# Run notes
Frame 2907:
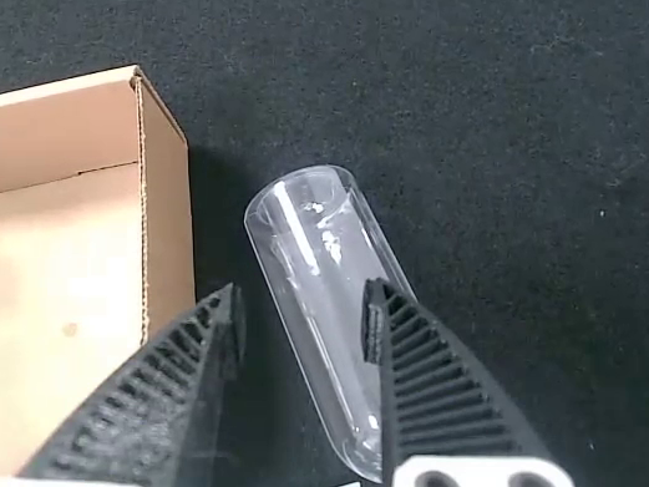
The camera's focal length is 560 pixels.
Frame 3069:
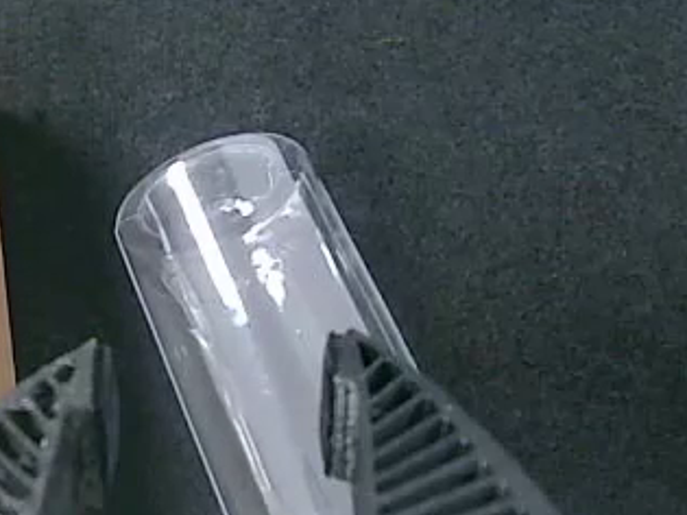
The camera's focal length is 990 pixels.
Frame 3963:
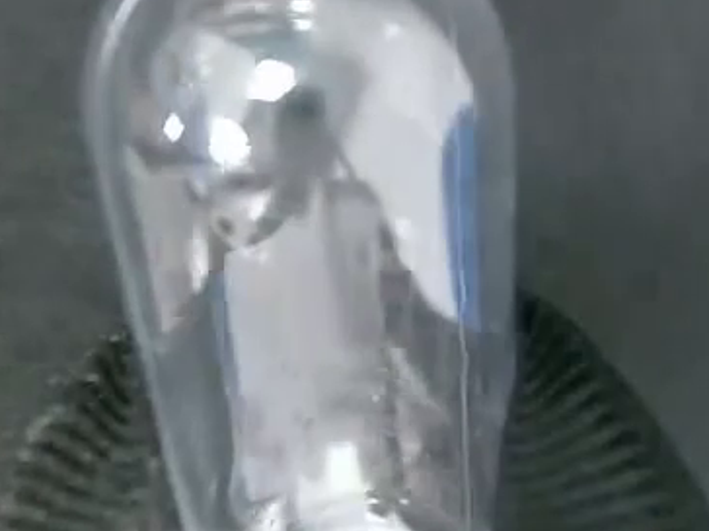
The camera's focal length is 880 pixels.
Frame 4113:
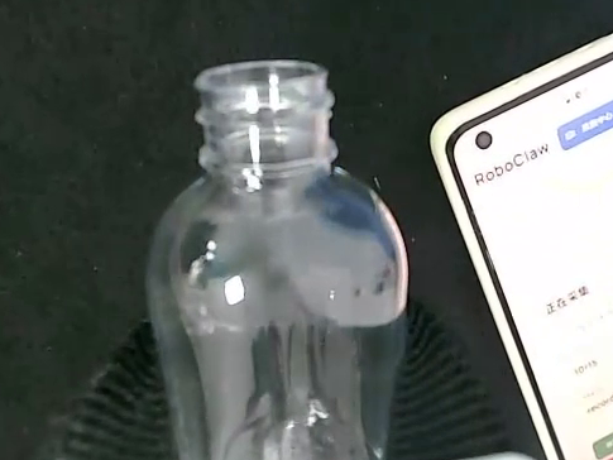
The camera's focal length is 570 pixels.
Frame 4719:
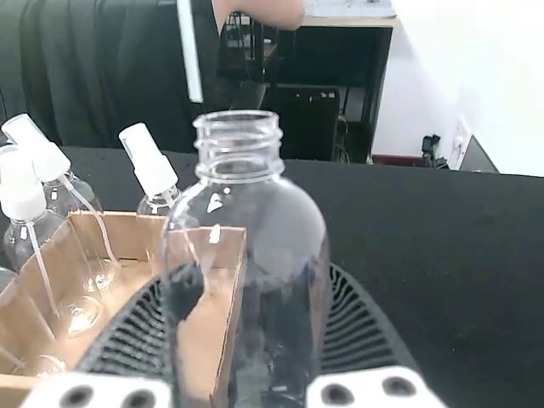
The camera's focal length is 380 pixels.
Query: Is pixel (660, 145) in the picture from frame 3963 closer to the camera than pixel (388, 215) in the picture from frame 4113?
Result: Yep.
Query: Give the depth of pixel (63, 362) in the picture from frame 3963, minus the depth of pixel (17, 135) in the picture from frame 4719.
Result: -11.7 cm.
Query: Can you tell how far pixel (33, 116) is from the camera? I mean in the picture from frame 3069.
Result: About 23.5 cm.
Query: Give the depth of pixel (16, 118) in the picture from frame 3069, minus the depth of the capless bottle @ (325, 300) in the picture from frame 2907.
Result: 3.9 cm.
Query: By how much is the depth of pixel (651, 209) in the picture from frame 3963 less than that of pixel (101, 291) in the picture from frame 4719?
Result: 19.0 cm.
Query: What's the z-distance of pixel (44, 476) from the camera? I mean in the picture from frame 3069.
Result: About 10.4 cm.
